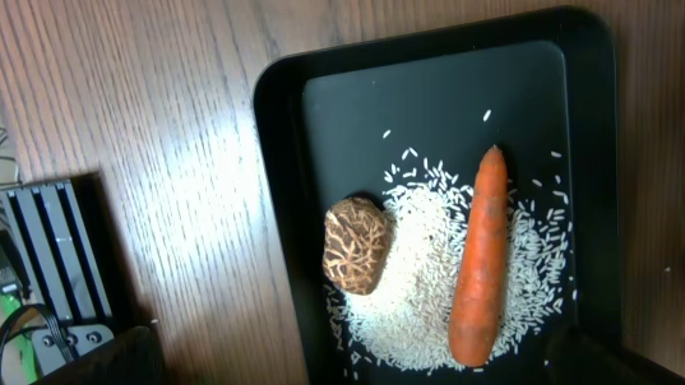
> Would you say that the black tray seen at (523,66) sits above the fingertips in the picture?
Yep.
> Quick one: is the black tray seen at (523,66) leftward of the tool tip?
Nope.
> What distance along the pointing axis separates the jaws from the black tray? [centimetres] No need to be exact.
Approximately 18 cm.
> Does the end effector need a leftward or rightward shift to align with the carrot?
Pretty sure it's right.
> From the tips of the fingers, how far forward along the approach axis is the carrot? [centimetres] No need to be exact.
Close to 13 cm.
